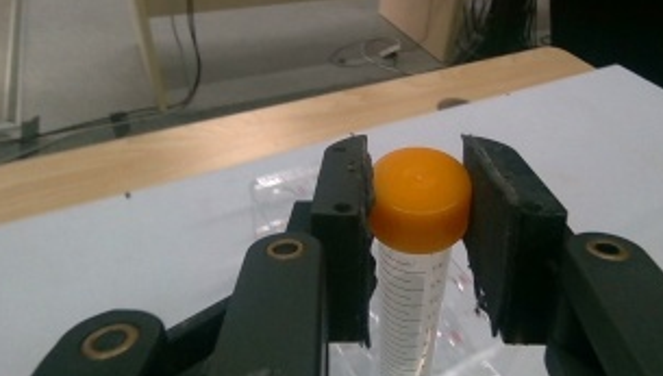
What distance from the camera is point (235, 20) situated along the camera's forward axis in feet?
7.28

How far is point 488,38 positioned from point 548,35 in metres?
0.22

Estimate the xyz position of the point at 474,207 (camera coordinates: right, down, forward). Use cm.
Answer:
(2.8, 0.4, 9.1)

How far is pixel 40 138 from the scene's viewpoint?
1.53 m

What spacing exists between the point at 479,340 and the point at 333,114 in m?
0.33

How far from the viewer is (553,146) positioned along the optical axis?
44.7 cm

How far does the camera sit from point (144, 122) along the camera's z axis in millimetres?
1608

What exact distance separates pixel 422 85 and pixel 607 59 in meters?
1.00

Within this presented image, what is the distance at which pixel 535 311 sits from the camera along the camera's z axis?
0.08 metres

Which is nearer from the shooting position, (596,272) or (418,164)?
(596,272)

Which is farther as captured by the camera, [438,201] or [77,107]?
[77,107]

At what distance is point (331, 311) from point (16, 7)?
276.4 cm

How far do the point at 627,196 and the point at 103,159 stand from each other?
0.47 meters

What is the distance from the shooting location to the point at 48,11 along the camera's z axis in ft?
7.39

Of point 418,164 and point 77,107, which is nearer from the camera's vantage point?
point 418,164

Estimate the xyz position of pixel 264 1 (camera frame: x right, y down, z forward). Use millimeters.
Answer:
(-215, -605, 1520)

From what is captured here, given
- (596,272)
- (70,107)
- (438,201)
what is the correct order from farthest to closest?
(70,107)
(438,201)
(596,272)

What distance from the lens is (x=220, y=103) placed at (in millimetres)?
1692

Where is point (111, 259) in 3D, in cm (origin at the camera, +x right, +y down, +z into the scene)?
(-14.9, 4.9, 33.5)

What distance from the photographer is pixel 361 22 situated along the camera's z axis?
7.383 feet

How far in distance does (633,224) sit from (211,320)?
403mm

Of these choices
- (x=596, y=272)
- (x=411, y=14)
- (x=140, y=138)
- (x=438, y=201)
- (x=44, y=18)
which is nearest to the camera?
(x=596, y=272)

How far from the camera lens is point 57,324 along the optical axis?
0.976ft
